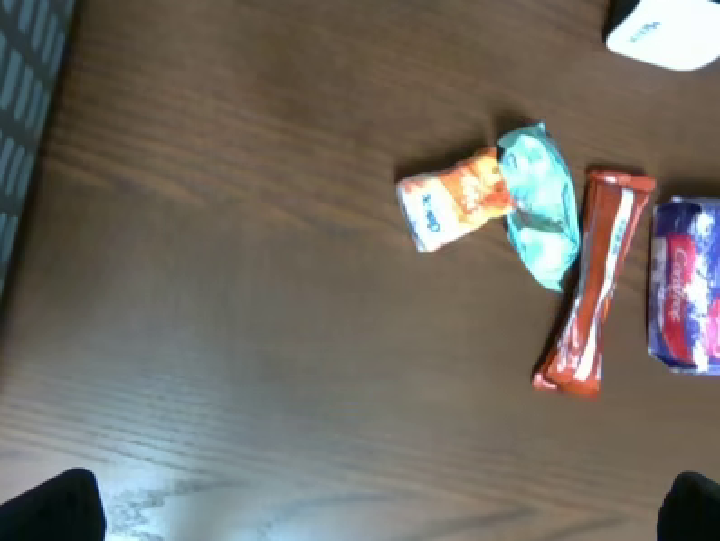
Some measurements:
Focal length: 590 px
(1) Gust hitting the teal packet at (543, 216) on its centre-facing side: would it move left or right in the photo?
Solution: Right.
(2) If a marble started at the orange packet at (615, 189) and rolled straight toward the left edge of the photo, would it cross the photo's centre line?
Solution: Yes.
